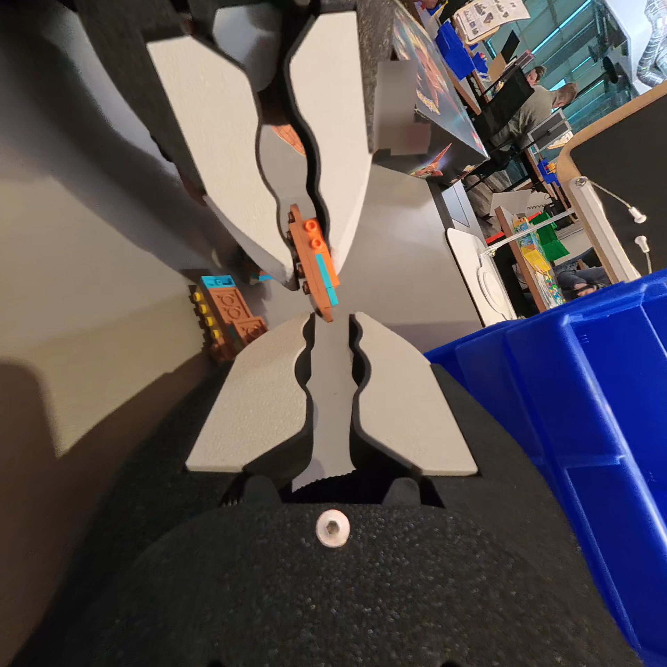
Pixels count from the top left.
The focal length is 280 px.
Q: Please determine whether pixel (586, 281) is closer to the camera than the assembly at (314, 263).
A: No.
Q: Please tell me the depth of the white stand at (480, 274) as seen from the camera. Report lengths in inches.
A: 18.1 in.
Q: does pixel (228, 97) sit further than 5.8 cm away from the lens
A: Yes.
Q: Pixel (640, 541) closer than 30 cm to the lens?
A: Yes.
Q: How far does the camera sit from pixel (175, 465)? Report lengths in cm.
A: 6.3 cm.
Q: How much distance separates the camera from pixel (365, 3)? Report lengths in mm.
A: 92 mm.
